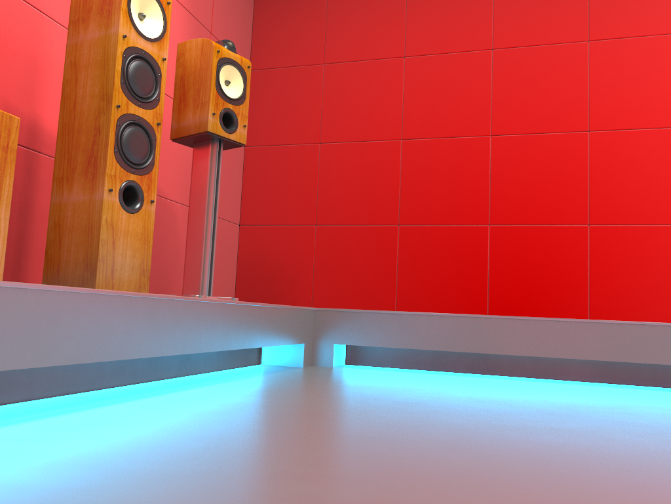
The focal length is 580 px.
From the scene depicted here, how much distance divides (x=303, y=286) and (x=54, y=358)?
235 cm

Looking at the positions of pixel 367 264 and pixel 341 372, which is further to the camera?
pixel 367 264

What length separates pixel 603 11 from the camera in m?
3.12

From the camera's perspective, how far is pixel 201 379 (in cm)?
185

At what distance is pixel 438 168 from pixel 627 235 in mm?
1037

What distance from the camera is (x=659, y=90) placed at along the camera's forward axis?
2992 mm

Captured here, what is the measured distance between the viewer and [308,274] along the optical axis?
343 centimetres

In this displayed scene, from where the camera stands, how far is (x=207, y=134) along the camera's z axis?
2.23 m

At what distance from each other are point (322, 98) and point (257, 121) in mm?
435

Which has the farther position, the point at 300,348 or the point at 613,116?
the point at 613,116

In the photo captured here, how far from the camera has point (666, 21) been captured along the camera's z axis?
3023 millimetres

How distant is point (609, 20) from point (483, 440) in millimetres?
2818

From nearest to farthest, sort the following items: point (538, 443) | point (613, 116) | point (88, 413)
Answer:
point (538, 443), point (88, 413), point (613, 116)

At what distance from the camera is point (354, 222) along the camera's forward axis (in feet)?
11.1

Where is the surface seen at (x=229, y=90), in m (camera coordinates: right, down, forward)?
(-0.43, -0.64, 2.32)

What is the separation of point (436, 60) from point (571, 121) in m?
0.83

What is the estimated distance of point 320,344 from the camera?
253 centimetres

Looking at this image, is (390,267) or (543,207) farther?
(390,267)

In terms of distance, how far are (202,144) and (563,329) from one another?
1595mm

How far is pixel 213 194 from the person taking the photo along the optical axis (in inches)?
89.4

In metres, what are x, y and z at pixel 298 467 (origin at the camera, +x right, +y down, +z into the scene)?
(-0.05, 0.31, 0.84)

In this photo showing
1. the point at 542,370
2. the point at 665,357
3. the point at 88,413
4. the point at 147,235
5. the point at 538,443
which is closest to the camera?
the point at 538,443

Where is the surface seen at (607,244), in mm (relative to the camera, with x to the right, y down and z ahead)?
(1395, -39, 2978)
